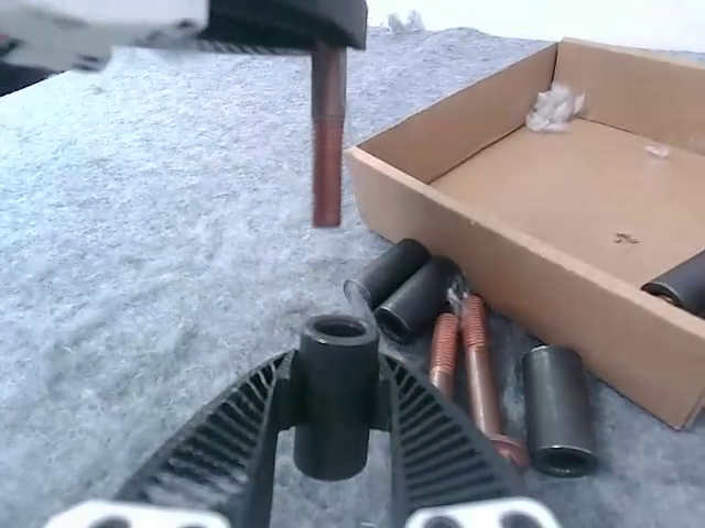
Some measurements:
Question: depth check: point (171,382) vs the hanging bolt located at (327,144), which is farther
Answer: point (171,382)

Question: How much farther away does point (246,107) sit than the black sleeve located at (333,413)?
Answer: roughly 11.0 inches

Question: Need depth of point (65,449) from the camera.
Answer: roughly 6.7 inches

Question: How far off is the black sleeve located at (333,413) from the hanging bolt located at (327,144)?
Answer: roughly 2.7 inches

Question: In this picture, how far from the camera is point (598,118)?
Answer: roughly 10.8 inches

